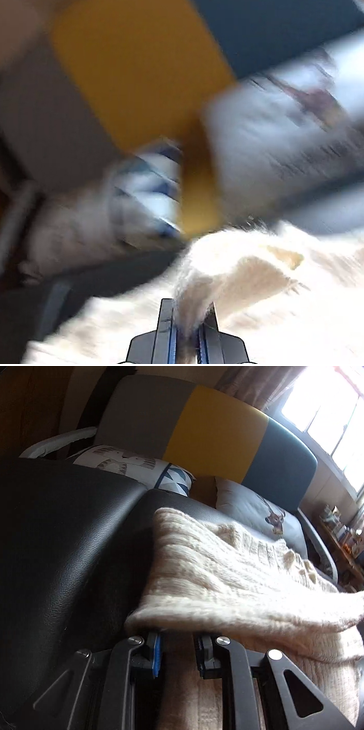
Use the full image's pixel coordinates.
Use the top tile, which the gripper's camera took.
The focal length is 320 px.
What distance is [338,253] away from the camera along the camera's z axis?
23.7 centimetres

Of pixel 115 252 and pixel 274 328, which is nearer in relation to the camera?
pixel 274 328

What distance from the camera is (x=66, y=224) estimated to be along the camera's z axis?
30.18 inches

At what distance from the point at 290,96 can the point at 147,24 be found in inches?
15.33

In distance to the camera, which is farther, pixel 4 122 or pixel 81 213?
pixel 4 122

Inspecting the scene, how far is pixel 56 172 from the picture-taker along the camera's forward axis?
1.00 meters

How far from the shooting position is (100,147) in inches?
36.21

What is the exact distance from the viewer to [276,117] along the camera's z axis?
57.5 cm

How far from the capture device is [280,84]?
0.61 meters

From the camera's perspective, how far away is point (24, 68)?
32.25 inches

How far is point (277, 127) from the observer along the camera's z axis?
56.7 cm

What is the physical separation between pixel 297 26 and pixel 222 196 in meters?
0.44

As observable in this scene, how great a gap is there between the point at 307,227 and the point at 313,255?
0.148ft

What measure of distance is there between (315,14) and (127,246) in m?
0.68

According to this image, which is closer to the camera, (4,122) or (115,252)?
(115,252)

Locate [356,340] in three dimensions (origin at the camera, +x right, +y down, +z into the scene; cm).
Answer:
(11.5, 10.0, 16.5)

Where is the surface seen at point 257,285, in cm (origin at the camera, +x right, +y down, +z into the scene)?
(3.0, 4.0, 11.7)
